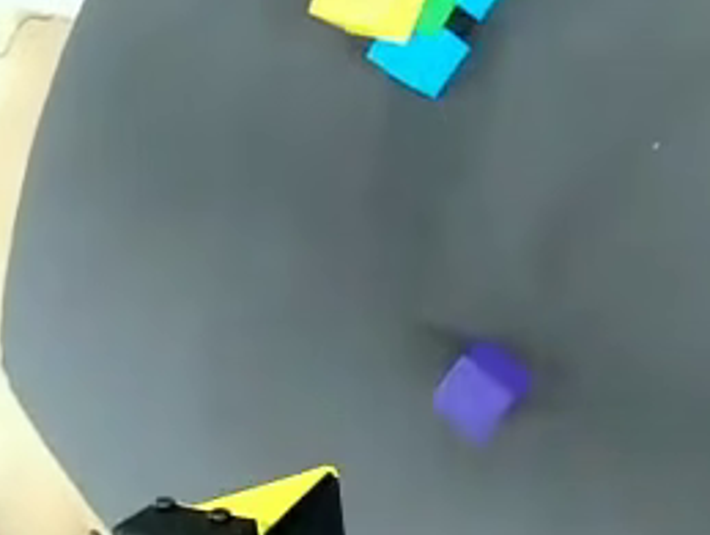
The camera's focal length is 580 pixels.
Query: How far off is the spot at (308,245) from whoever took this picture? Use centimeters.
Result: 32 cm
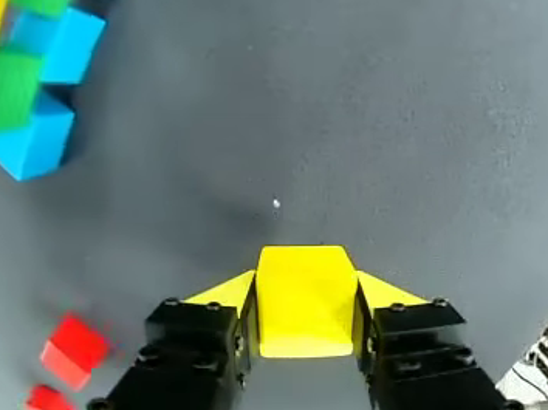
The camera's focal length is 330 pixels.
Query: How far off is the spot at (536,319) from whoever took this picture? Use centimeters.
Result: 16 cm
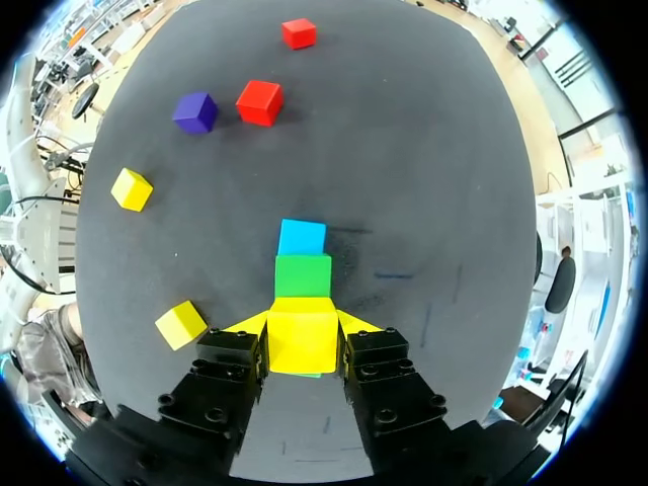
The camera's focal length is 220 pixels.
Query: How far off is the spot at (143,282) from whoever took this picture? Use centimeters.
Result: 17 cm
